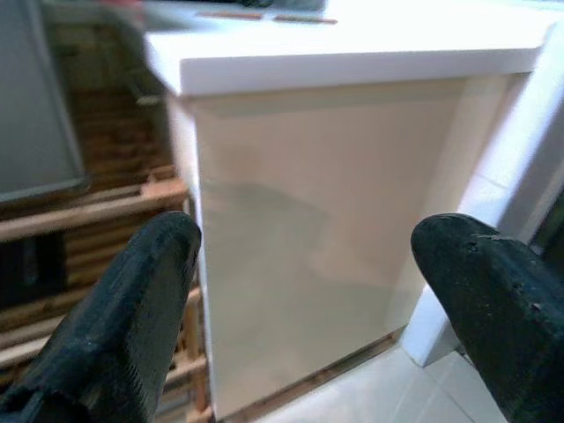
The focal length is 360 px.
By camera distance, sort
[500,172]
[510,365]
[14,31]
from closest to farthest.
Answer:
[510,365], [14,31], [500,172]

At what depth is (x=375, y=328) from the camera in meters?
0.80

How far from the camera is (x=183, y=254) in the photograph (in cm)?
8.9

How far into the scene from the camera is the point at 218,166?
379 millimetres

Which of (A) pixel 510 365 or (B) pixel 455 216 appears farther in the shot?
(B) pixel 455 216

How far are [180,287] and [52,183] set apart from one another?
0.35 m

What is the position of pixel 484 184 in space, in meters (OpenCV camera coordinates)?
(0.364, -0.040, 0.640)

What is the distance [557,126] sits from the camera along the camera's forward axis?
55.7cm

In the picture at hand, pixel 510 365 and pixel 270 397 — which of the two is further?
pixel 270 397

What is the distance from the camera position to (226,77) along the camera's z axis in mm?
321

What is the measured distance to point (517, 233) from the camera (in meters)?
0.68

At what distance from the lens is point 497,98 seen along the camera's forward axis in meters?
0.55

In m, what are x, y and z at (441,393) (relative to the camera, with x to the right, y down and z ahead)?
(0.390, 0.454, 0.865)

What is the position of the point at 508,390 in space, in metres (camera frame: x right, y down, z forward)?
(0.044, 0.036, 0.069)

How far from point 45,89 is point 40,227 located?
0.14 metres

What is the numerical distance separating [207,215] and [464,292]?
35.4 cm

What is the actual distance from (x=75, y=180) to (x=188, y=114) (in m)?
0.15

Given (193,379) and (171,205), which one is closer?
(171,205)

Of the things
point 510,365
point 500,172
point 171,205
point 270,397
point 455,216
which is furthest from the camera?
point 270,397

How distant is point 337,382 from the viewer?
0.88m

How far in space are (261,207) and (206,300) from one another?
0.540 feet

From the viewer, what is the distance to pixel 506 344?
68mm

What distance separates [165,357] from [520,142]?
2.159ft
